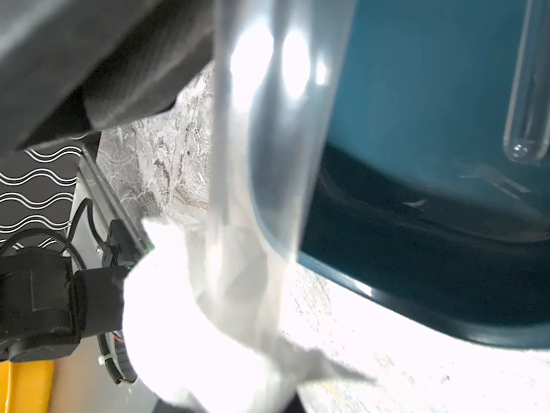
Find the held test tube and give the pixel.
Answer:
(270,68)

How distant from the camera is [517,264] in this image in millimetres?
151

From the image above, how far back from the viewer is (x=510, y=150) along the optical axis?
6.08 inches

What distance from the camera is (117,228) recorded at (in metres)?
0.44

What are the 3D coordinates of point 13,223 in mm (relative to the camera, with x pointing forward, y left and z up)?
(565, 449, -27)

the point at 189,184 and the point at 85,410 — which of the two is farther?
the point at 85,410

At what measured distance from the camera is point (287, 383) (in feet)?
0.25

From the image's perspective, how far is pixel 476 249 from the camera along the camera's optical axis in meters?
0.16

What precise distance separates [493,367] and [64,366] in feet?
2.25

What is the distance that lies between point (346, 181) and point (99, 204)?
1.438 feet

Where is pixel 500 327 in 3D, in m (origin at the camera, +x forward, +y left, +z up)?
(0.105, -0.058, -0.029)

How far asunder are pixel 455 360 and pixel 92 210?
0.52m

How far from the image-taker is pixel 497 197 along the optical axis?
0.16 m

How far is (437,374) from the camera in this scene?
0.18m

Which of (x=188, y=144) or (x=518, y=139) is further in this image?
(x=188, y=144)

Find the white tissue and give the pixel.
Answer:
[211, 343]

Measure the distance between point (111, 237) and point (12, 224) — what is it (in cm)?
25.8

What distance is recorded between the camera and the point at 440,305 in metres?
0.12

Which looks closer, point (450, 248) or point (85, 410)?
point (450, 248)
